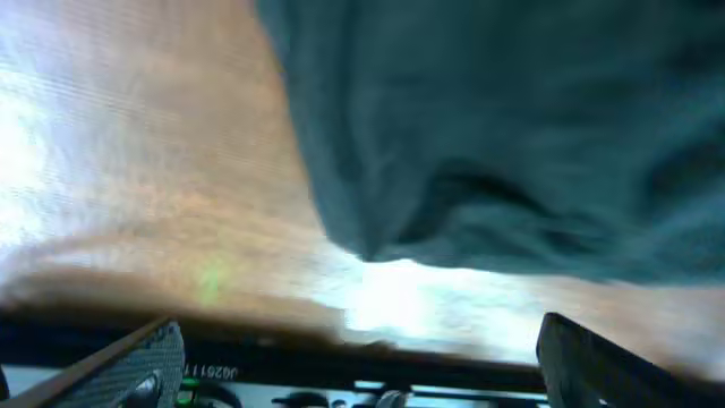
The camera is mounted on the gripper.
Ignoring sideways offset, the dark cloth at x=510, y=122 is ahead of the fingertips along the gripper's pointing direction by 12.3 centimeters.
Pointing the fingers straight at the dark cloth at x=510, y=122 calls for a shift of 7.8 centimeters to the right and 2.6 centimeters up.
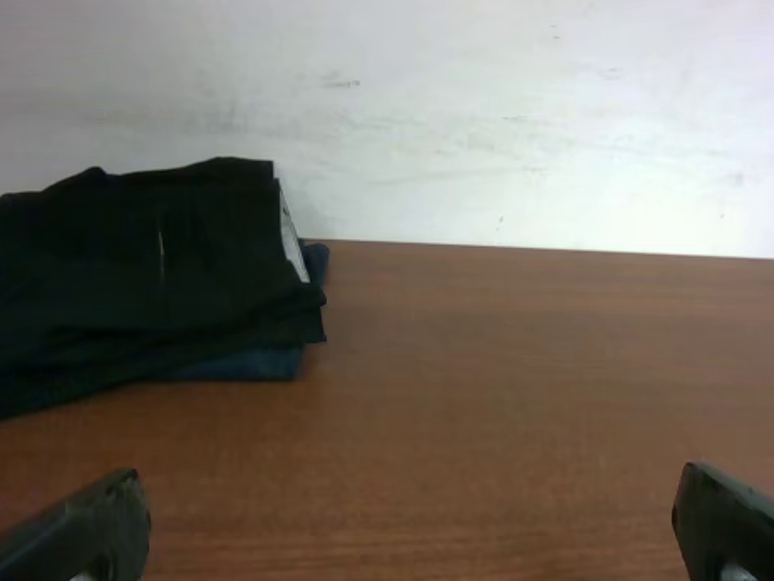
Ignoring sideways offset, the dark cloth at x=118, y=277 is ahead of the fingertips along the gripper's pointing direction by 28.3 centimeters.
